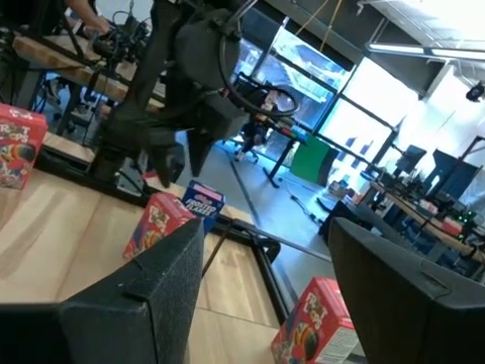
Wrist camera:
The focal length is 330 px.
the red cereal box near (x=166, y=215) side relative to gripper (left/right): left
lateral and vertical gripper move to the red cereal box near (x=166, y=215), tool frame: left: 0.125 meters and down: 0.159 meters
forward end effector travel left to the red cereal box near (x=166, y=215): 0.329 meters
